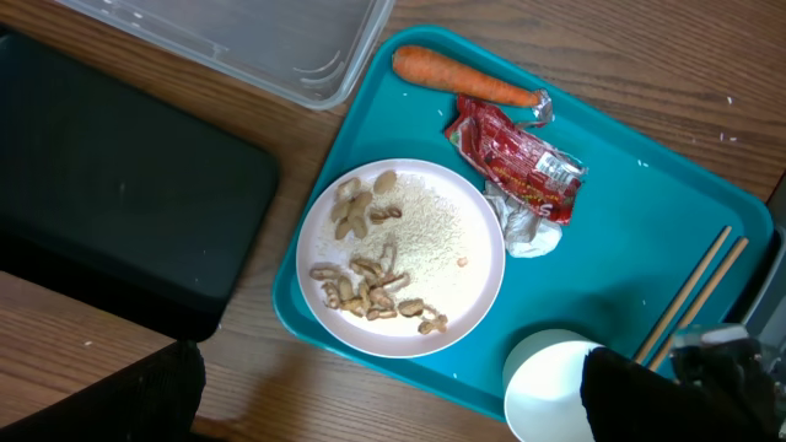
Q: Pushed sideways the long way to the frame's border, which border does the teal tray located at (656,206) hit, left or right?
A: left
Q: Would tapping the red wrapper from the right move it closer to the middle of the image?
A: yes
